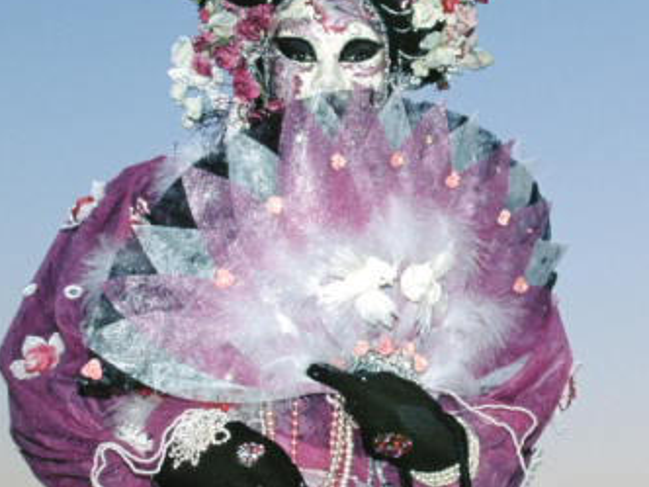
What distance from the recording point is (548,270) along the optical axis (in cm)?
292

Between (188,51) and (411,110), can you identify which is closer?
(411,110)

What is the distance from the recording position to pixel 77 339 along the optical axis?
2.87 metres

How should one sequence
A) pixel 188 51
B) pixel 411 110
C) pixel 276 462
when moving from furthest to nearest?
pixel 188 51 → pixel 411 110 → pixel 276 462

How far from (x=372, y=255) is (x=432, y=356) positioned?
27 cm

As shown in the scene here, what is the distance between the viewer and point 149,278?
2.66 meters

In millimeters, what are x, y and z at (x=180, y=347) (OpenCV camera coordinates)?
(-290, 209, 2631)

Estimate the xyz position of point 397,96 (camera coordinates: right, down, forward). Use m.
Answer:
(0.18, -0.36, 3.01)

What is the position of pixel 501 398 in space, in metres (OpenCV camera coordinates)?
(0.41, 0.35, 2.85)

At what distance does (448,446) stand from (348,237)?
491mm

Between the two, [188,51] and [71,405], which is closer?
[71,405]

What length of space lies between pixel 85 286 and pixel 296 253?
20.5 inches

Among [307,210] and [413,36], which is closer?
[307,210]

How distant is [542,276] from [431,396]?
0.49m

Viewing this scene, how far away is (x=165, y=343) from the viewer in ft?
8.62

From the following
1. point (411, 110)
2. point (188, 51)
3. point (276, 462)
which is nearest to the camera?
point (276, 462)

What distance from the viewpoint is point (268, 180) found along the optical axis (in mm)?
2758

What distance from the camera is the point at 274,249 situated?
2.67 m

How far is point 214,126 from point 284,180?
86 cm

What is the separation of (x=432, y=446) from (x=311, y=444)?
352 mm

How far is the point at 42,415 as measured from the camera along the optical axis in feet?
9.40

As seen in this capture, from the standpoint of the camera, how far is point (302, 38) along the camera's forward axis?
3223 mm

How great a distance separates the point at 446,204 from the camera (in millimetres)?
2764
